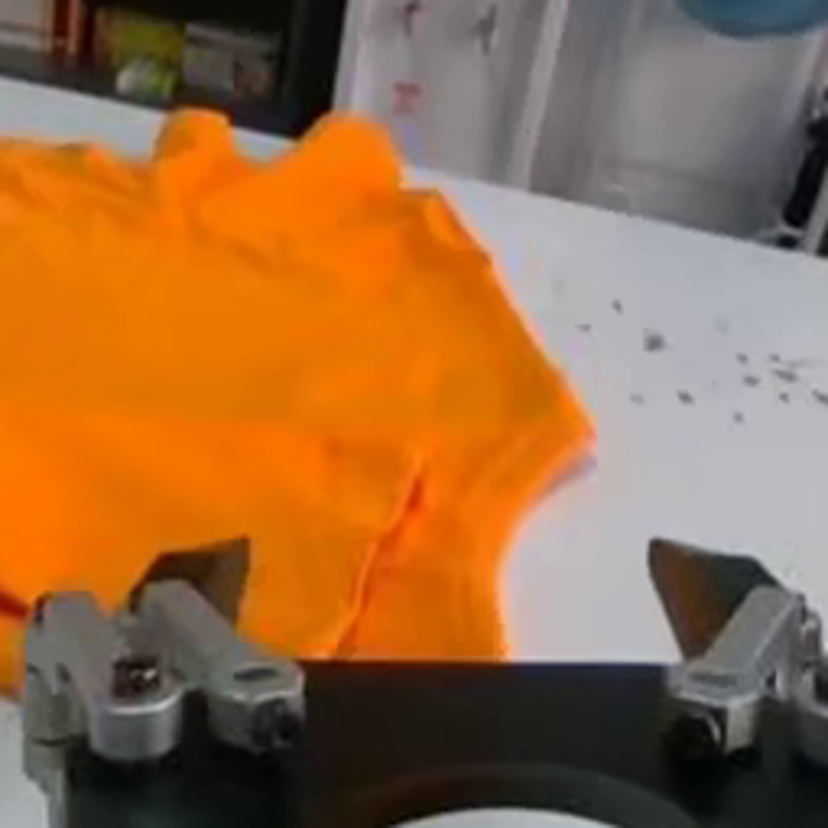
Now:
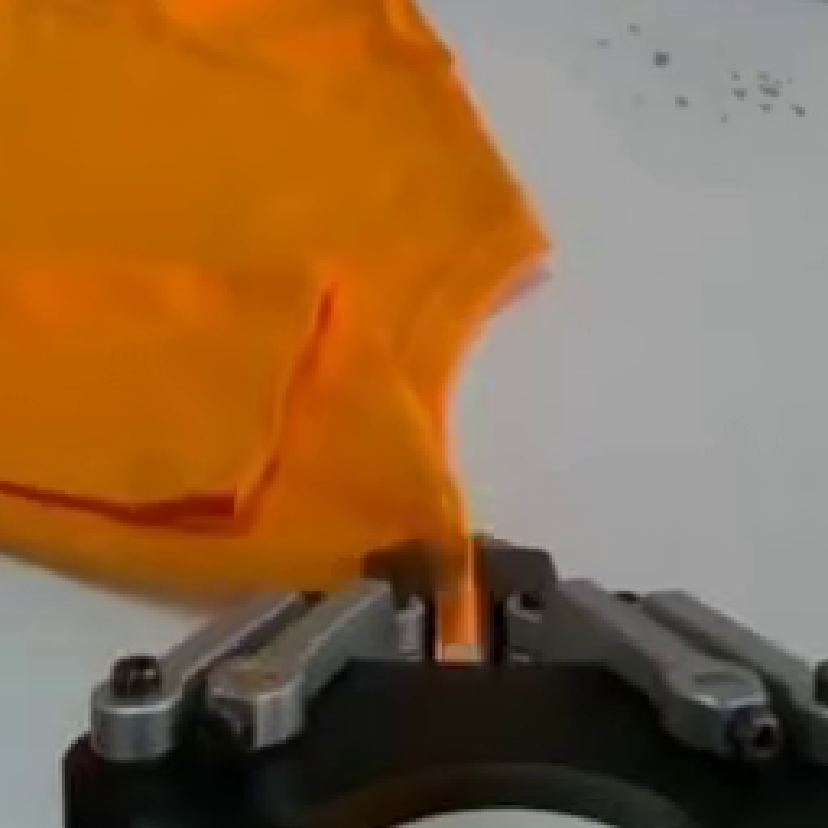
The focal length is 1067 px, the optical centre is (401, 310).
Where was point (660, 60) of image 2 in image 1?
[653, 343]
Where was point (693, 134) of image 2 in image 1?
[704, 437]
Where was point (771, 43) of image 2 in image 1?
[775, 312]
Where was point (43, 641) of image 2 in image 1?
out of view
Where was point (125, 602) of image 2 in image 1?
out of view
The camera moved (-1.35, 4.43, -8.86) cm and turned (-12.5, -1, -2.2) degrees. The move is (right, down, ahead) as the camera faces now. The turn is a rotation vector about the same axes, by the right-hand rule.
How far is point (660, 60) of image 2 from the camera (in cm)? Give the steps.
In image 1: (653, 343)
Lens distortion: small
Without the rotation = (653, 343) rotated by (12.5, 1, 2.2) degrees = (680, 118)
Parallax in y = 118 - 60 = 58 px
Pixels from centre = 118 - 310 = -192 px
Depth = (focal length * move down - pixels from centre * move ahead) / parallax = (1067 * 4.43 - (-192) * (-8.86)) / 58 = (4726.81 - 1701.12) / 58 = 3025.69 / 58 = 52.2 cm
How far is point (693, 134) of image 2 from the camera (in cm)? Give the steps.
In image 1: (704, 437)
Lens distortion: small
Without the rotation = (704, 437) rotated by (12.5, 1, 2.2) degrees = (723, 215)
Parallax in y = 215 - 134 = 81 px
Pixels from centre = 215 - 310 = -95 px
Depth = (focal length * move down - pixels from centre * move ahead) / parallax = (1067 * 4.43 - (-95) * (-8.86)) / 81 = (4726.81 - 841.7) / 81 = 3885.11 / 81 = 48.0 cm
